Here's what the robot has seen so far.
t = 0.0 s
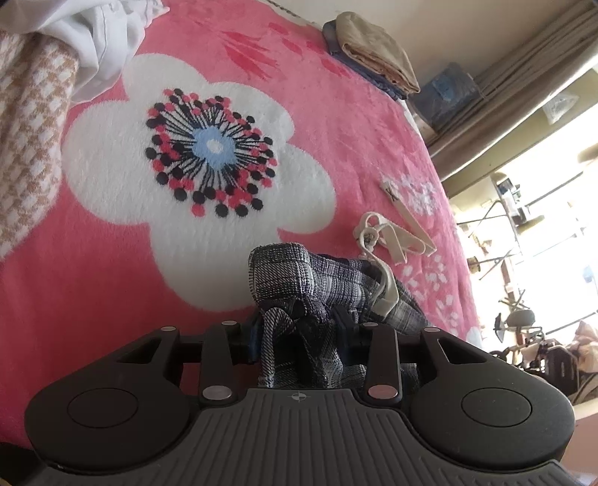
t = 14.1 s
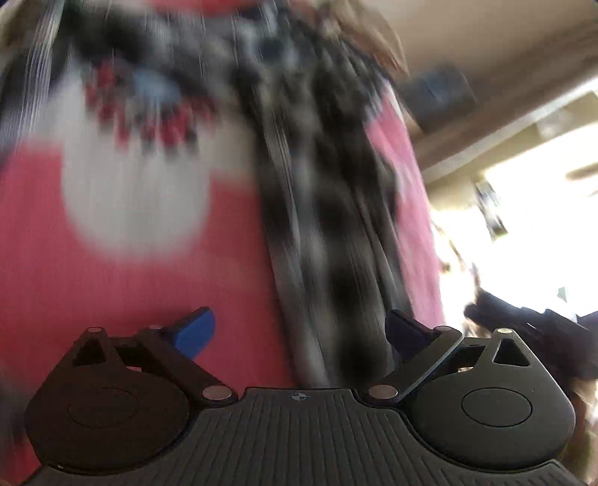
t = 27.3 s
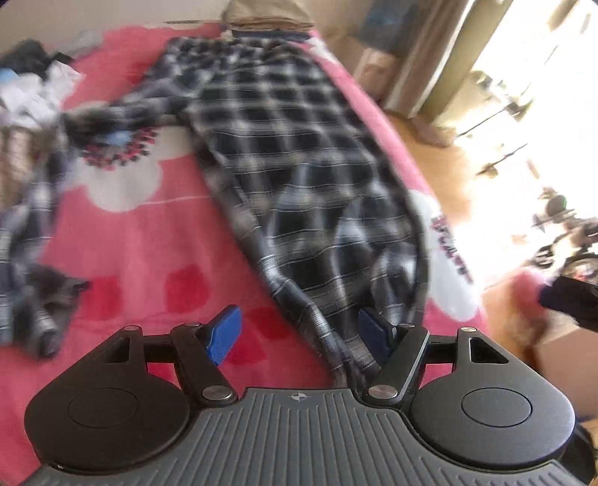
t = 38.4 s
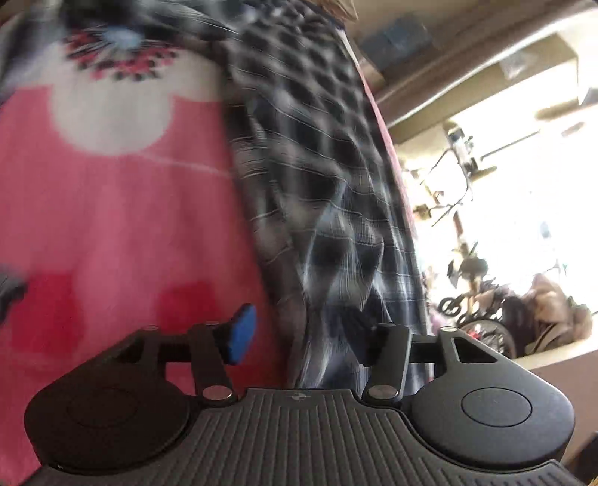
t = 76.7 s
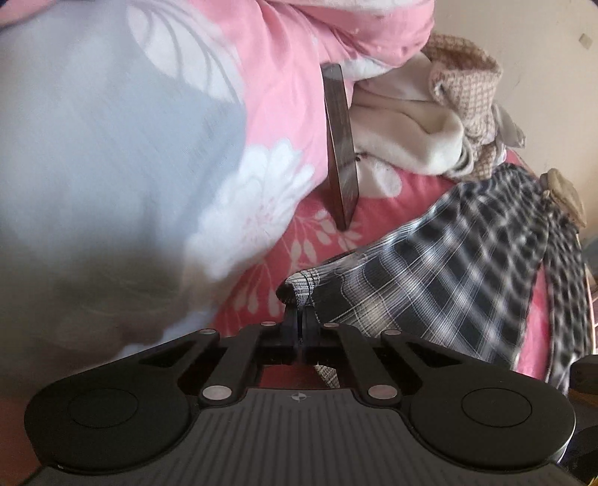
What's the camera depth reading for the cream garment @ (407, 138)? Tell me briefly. About 33.8 cm.
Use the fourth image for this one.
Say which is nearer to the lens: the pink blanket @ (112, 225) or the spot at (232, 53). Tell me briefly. I'd say the pink blanket @ (112, 225).
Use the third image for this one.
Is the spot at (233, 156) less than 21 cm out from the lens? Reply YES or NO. NO.
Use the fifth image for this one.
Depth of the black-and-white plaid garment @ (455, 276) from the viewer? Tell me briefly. Close to 29.3 cm.
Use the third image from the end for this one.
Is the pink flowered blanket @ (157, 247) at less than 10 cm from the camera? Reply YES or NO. NO.
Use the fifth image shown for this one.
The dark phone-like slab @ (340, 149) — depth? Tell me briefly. The dark phone-like slab @ (340, 149) sits about 24.2 cm away.
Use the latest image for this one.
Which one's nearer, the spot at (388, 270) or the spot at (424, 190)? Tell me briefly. The spot at (388, 270) is in front.
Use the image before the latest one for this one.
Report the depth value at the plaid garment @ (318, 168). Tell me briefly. It's roughly 27.8 cm from the lens.
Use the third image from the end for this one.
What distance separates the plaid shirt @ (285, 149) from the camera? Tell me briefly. 35.5 cm from the camera.
